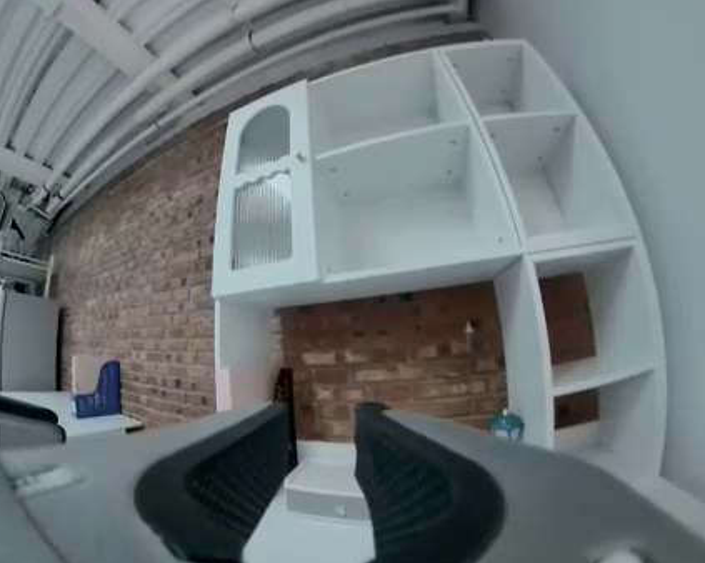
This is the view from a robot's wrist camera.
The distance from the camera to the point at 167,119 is 1173 mm.
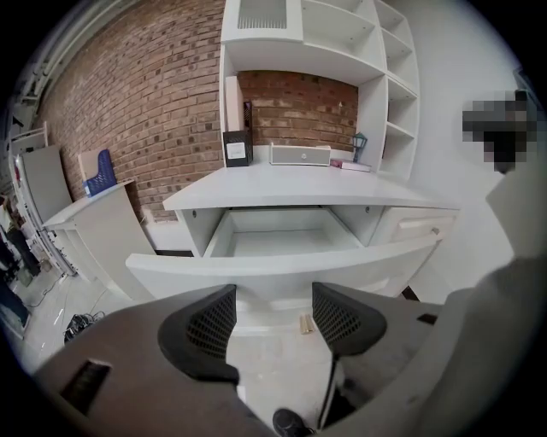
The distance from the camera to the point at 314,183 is 241 mm.
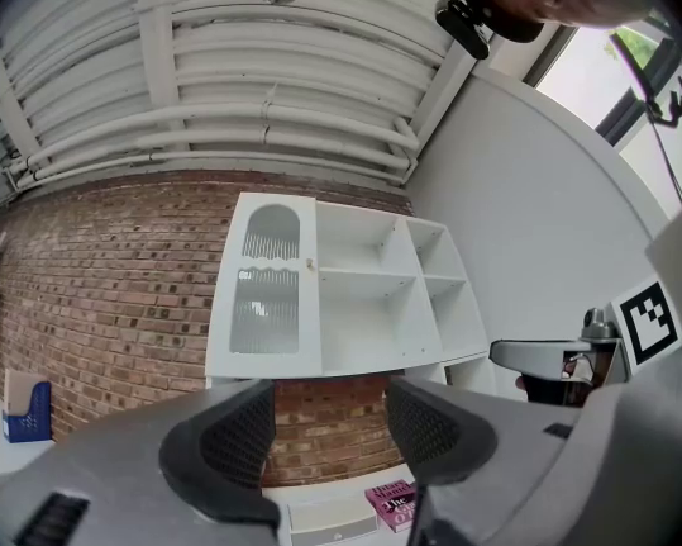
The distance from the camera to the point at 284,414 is 620 mm.
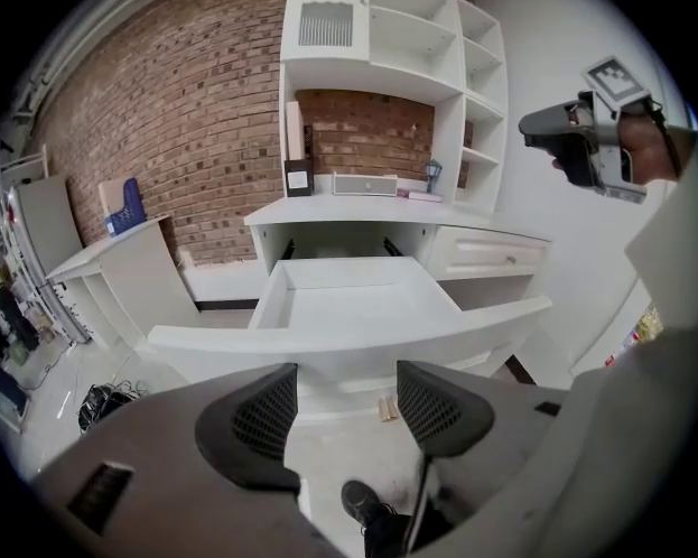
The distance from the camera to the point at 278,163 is 722 mm.
